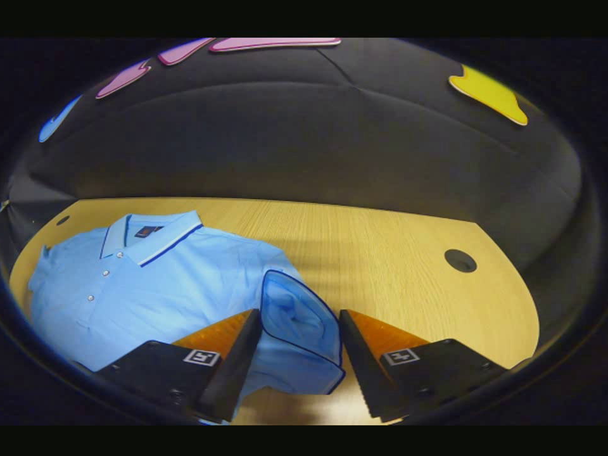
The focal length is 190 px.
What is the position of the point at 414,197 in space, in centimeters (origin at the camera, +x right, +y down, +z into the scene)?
(20.1, -6.7, 30.1)

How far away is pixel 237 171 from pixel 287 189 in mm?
95

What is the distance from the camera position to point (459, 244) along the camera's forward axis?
261 millimetres

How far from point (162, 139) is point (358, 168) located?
0.352m

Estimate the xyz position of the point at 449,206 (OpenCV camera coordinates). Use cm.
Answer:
(30.0, -5.8, 29.8)

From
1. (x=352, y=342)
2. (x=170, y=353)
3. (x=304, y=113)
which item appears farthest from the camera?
(x=304, y=113)

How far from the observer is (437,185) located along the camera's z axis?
266 millimetres

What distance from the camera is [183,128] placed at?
0.721 feet

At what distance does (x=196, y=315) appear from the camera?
0.139 m

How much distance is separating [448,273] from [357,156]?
0.763 feet

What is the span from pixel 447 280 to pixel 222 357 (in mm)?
267

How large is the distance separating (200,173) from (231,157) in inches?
3.22

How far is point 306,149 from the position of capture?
25.7 centimetres

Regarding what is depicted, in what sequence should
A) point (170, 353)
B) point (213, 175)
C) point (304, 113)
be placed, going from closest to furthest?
point (170, 353) → point (304, 113) → point (213, 175)

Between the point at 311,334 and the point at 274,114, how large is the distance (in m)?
0.290

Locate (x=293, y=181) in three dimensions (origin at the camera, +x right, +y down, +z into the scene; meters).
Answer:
(-0.017, -0.087, 0.308)

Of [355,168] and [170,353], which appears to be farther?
[355,168]

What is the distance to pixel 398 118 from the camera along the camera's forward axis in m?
0.190

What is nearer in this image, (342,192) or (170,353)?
(170,353)

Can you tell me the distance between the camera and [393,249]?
0.245m

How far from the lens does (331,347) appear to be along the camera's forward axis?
121 millimetres

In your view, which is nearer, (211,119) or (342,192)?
(211,119)

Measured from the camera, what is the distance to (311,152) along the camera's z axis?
26.0 centimetres
